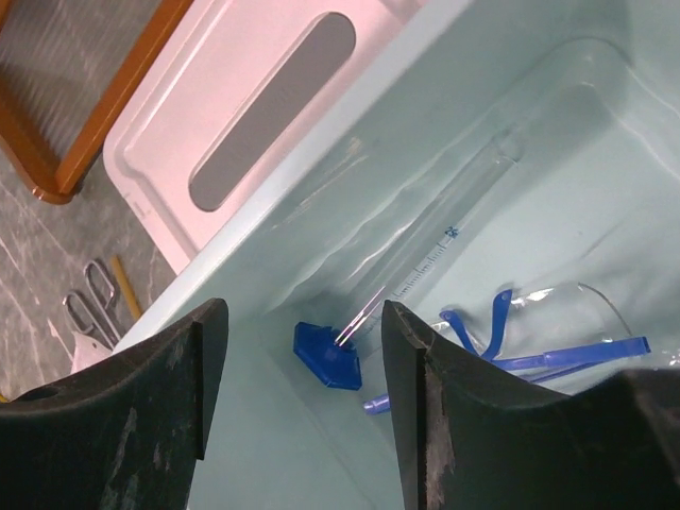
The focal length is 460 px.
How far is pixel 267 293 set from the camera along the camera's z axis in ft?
0.90

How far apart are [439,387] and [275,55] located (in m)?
0.28

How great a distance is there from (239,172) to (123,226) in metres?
0.15

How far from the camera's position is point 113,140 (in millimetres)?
374

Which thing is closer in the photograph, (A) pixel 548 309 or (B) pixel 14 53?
(A) pixel 548 309

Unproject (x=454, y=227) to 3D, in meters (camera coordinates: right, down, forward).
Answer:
(0.069, -0.016, 0.282)

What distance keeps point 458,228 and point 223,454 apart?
0.609 feet

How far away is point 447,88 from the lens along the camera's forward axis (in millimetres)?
176

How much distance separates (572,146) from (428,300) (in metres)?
0.12

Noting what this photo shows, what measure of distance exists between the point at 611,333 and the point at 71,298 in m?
0.46

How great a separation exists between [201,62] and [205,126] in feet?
0.15

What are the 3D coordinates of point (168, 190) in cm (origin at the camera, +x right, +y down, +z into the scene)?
(-13.6, -5.1, 35.8)

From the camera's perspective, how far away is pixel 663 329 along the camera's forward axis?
247mm

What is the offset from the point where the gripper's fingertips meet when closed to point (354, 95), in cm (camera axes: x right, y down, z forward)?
(1.6, -7.1, 0.3)

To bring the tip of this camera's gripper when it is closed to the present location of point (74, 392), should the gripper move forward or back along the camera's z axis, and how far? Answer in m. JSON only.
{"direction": "back", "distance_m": 0.075}

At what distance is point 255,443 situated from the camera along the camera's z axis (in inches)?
10.28

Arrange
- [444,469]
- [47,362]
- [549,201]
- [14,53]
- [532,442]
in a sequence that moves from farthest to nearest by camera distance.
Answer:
[47,362]
[14,53]
[549,201]
[444,469]
[532,442]

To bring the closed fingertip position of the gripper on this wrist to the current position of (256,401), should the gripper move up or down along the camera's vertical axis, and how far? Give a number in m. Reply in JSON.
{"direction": "down", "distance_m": 0.070}

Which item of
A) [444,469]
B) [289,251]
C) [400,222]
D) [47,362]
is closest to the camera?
[444,469]

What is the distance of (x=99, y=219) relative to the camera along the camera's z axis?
0.42m

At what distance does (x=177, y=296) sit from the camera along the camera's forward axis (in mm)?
197

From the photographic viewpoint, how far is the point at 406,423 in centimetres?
10.4

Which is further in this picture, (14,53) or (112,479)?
(14,53)

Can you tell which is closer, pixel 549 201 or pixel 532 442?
pixel 532 442

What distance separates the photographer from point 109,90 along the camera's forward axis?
36.6 cm

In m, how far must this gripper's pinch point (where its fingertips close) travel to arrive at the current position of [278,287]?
0.13

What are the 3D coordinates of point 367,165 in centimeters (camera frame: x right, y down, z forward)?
(1.1, -3.8, 19.5)
